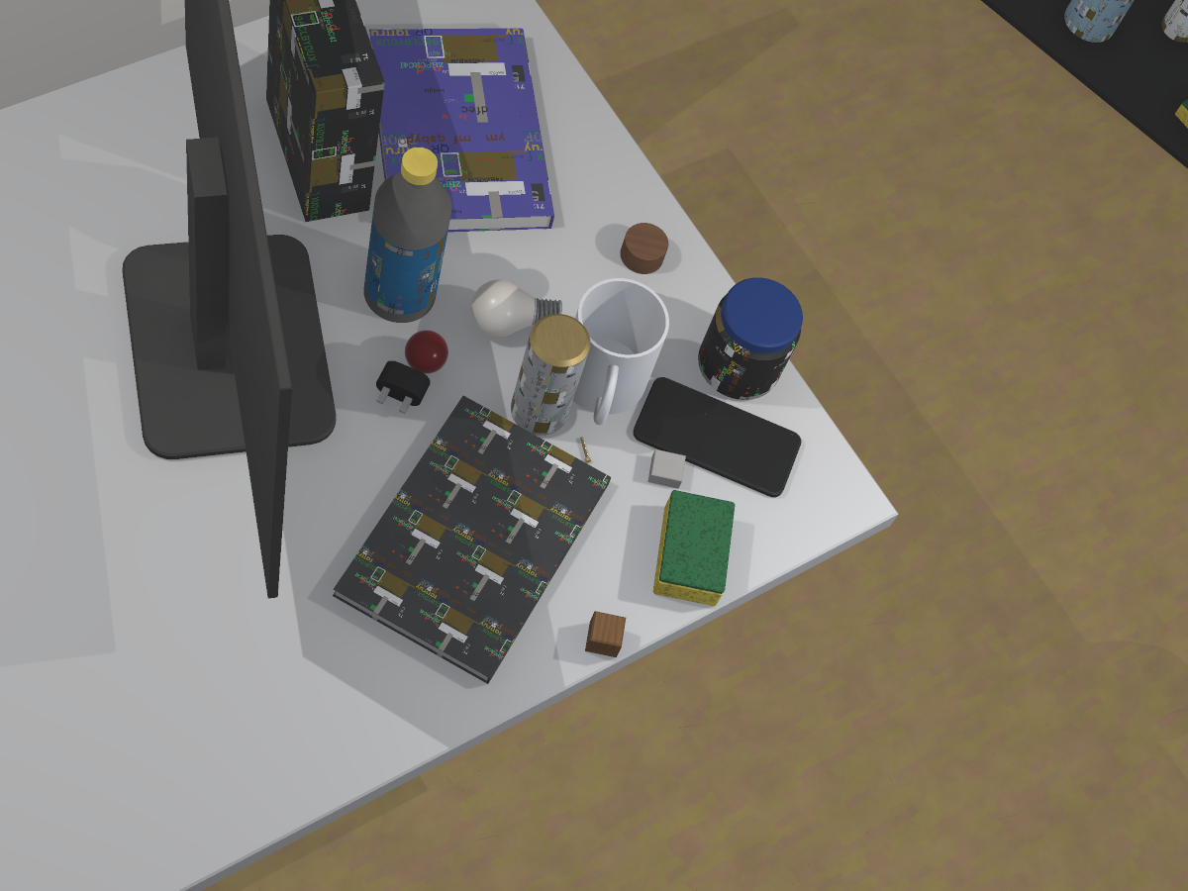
Q1. Could you work out the distance between the mug at (622, 331) and the jar at (750, 339)?
A1. 0.14 m

Q2. Camera-to-mug at (622, 331) range?
A2. 1.81 m

Q3. What's the distance to the plug at (402, 384) from the camera position?
A3. 1.74 m

Q4. farther from camera: the jar at (750, 339) or the surface at (547, 0)?
A4. The surface at (547, 0)

Q5. Pick the nearer of the surface at (303, 125) and the surface at (602, 703).
A5. The surface at (303, 125)

Q6. What is the depth value of the book at (467, 122)?
A6. 1.89 m

